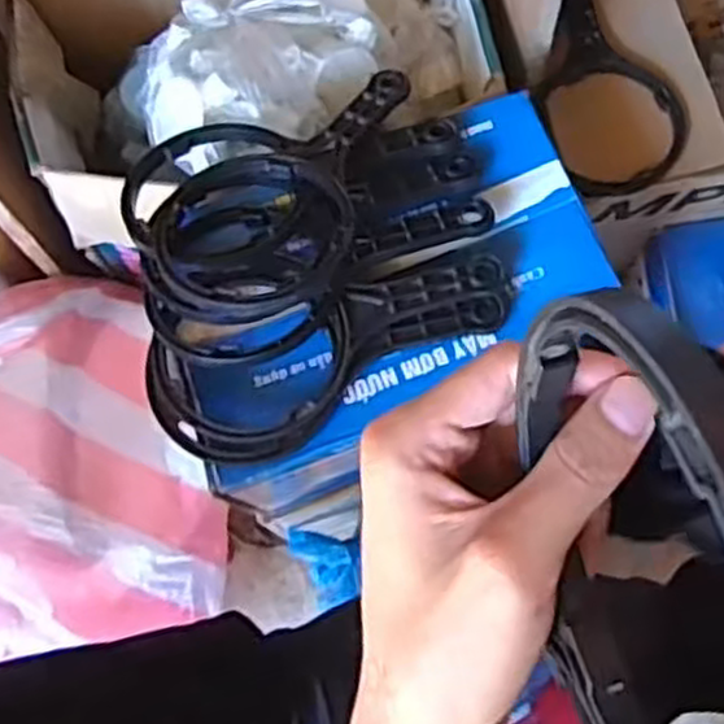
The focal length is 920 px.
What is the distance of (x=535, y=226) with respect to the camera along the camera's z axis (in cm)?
66.0

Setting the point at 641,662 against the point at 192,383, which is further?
the point at 641,662

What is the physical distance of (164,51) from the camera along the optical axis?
74.4 cm

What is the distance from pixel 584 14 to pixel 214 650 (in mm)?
607

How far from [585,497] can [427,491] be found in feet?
0.15

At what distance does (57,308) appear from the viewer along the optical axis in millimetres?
885

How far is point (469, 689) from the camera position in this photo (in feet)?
0.92

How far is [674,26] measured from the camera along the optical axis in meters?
0.79

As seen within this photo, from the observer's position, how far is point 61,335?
850 millimetres

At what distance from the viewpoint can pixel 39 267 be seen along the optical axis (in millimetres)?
926

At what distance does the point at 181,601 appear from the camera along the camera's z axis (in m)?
0.88

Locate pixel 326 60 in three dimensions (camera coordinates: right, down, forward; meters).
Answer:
(-0.029, -0.246, 0.719)

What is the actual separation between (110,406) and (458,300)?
0.37 meters

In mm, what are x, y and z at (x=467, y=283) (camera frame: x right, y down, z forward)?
(75, -57, 643)

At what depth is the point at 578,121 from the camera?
780mm

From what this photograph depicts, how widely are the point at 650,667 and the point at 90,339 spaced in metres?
0.54

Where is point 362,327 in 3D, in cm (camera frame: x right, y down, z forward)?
(0.2, -2.7, 64.0)

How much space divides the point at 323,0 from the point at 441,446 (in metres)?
0.56

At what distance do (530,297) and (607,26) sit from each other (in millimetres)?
317
